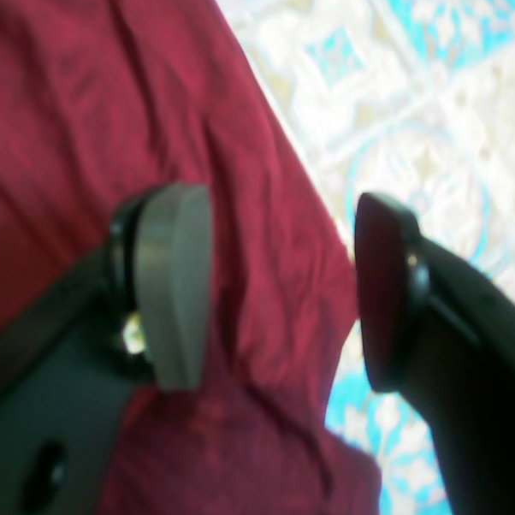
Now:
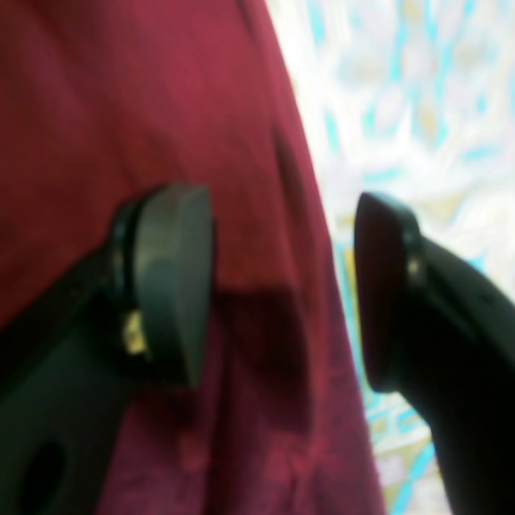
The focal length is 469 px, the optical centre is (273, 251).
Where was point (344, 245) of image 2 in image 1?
[241, 36]
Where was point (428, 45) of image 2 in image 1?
out of view
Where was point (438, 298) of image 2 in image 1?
on the gripper
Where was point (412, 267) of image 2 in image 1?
on the gripper
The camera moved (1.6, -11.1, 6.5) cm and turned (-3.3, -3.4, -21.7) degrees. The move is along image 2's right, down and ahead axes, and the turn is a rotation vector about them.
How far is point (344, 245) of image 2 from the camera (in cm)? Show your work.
In image 1: (241, 36)
Lens distortion: small
Without the rotation = (241, 36) rotated by (3.3, 3.4, 21.7) degrees = (357, 11)
Disparity in y = 11 - 245 = -234 px
Pixels from centre = 11 - 251 = -240 px
Depth = (focal length * move down - pixels from centre * move ahead) / disparity = (469 * (-11.1) - (-240) * 6.5) / (-234) = (-5205.9 - (-1560)) / (-234) = -3645.9 / (-234) = 15.6 cm
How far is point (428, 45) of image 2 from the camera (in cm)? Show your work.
In image 1: out of view, so can't triangulate
Depth by eye: about 17.2 cm
